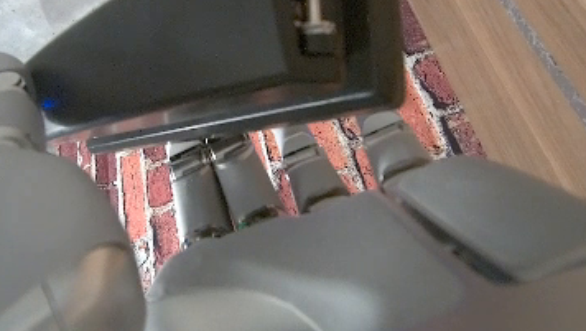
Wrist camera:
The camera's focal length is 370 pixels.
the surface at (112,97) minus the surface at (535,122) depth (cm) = -35.3
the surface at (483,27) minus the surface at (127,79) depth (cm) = 38.6
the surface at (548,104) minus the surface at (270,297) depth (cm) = 33.7
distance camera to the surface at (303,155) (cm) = 14.2
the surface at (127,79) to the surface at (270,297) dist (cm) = 5.5
